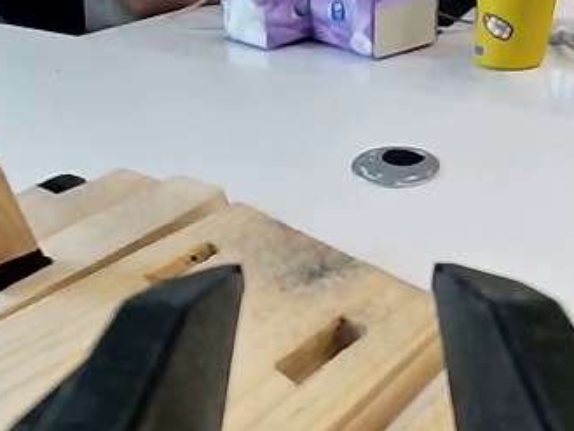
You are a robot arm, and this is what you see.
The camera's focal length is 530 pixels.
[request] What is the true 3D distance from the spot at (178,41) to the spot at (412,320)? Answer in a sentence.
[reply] As the crow flies, the spot at (178,41) to the spot at (412,320) is 60.7 cm.
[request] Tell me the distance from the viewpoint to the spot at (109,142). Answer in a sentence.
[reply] The spot at (109,142) lies at roughly 43.4 cm from the camera.
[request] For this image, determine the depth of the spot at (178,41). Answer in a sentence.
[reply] Relative to the camera, the spot at (178,41) sits at a depth of 70.8 cm.
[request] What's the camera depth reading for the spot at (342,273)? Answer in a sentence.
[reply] The distance from the camera to the spot at (342,273) is 21.8 cm.
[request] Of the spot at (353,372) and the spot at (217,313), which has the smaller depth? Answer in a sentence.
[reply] In the depth comparison of the spot at (353,372) and the spot at (217,313), the closer one is the spot at (217,313).
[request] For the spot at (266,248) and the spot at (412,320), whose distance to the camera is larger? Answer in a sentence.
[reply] For the spot at (266,248) versus the spot at (412,320), the deeper object is the spot at (266,248).
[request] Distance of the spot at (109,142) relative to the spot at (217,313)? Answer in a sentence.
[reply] Measured in 3D, the distance from the spot at (217,313) to the spot at (109,142) is 37.7 cm.
